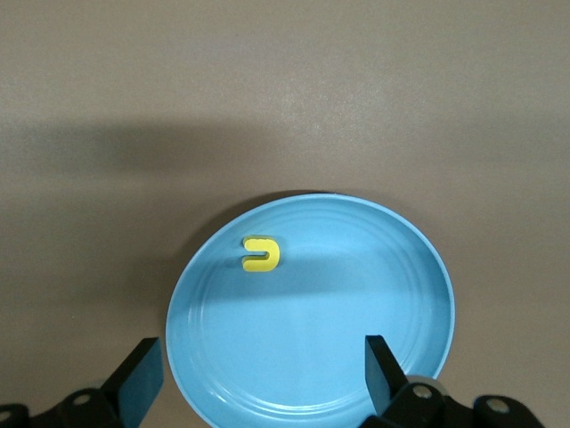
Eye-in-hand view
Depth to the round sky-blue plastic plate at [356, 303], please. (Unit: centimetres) 25.1
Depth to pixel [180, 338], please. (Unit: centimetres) 22.7
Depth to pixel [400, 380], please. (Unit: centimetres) 11.4
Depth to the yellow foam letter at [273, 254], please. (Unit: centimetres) 22.9
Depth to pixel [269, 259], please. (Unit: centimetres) 22.9
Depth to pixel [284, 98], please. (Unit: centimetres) 21.8
